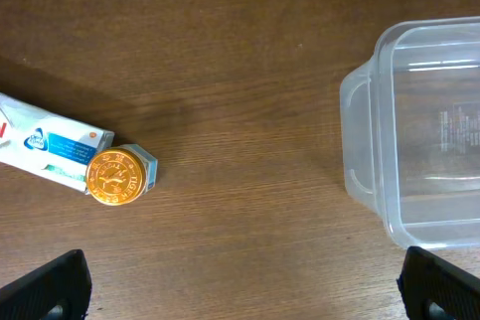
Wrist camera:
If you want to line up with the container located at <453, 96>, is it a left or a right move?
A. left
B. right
B
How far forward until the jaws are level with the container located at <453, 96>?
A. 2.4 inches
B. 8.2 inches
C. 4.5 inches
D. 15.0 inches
B
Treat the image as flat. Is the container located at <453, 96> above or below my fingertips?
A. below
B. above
B
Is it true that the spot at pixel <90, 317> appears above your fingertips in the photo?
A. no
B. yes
A
